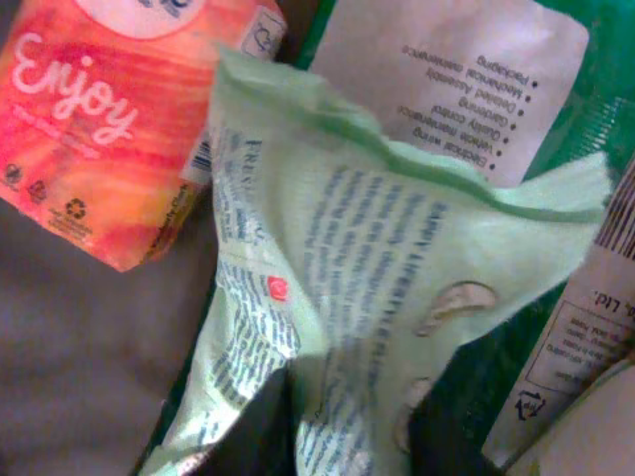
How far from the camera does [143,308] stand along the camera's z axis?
13.2 centimetres

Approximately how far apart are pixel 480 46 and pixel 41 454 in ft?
0.572

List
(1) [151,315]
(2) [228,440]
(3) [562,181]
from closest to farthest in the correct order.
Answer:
(2) [228,440] < (3) [562,181] < (1) [151,315]

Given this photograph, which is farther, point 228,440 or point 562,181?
point 562,181

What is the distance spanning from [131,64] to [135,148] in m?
0.019

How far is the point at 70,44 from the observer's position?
0.100 metres

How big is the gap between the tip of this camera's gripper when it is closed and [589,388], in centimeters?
5.8

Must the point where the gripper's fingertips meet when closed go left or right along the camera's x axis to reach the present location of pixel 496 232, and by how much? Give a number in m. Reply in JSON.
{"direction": "right", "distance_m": 0.029}

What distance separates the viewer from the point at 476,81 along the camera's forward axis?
0.321ft

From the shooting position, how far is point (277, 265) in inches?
3.42

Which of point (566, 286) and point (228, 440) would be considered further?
point (566, 286)

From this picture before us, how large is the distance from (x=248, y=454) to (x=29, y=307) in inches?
4.20

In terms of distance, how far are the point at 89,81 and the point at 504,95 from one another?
95 millimetres

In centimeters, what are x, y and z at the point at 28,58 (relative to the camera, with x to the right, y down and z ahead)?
(-6.6, -4.1, 10.2)

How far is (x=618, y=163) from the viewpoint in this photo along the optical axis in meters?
0.094

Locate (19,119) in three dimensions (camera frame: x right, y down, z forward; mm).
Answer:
(-69, -27, 104)

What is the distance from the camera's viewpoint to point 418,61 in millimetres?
100

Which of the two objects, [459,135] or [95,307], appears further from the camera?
[95,307]

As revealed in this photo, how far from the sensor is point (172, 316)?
0.131 metres

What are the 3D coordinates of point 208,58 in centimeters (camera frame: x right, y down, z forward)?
(-2.5, -4.1, 9.9)

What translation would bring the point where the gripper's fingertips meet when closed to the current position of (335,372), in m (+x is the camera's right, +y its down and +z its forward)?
(-0.002, -0.007, -0.011)

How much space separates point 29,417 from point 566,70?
0.181 meters

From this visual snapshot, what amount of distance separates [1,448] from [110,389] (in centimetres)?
4.2

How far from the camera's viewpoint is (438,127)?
3.94 inches

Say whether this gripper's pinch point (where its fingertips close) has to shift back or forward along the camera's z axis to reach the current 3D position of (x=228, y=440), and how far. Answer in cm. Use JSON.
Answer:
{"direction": "back", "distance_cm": 2.9}

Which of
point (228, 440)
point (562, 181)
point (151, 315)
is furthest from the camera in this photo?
point (151, 315)

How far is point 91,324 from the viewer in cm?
13.4
